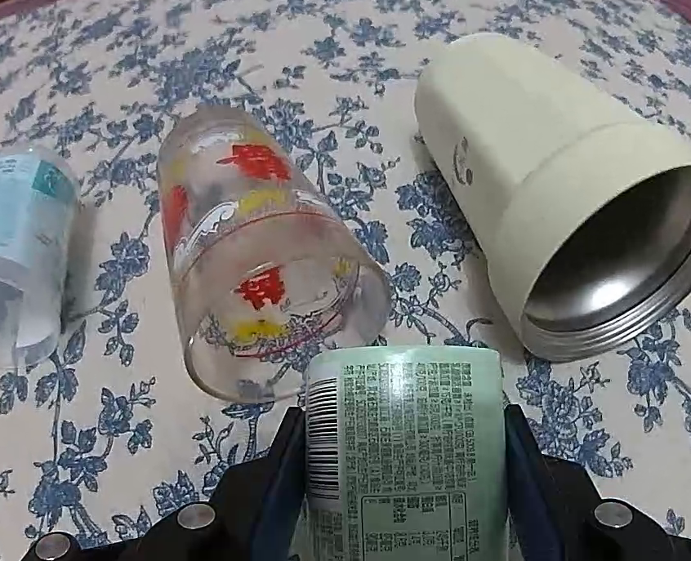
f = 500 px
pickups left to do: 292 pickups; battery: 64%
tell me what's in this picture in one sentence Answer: a black gripper is around a pale green container covered in printed text, over a blue and white floral cloth where a cream steel-lined tumbler, a clear cup with red and yellow designs and a clear container with a blue label are lying on their sides.
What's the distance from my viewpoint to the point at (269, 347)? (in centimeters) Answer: From the lens, the point at (269, 347) is about 18.3 cm away.
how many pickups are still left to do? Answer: there are 292 pickups left to do.
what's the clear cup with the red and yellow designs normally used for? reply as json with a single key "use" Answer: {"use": "holding drinks"}
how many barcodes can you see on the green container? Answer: there is one barcode visible on it.
